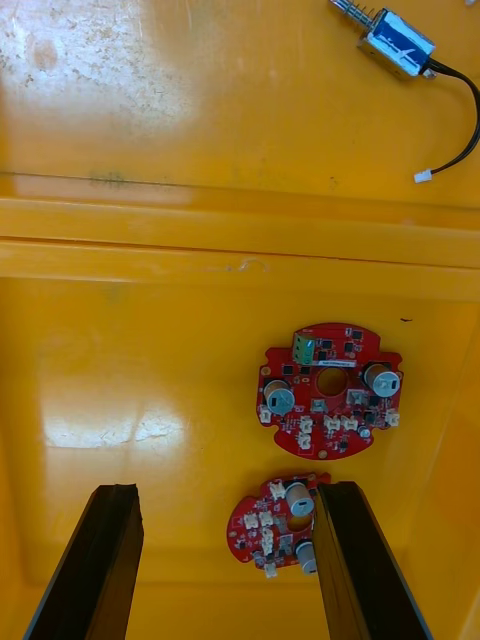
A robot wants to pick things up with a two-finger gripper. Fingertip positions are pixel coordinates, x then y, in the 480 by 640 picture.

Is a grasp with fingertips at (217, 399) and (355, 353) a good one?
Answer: Yes

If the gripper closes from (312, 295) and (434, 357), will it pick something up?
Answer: No

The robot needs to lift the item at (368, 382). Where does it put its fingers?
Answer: [[267, 446], [305, 324]]

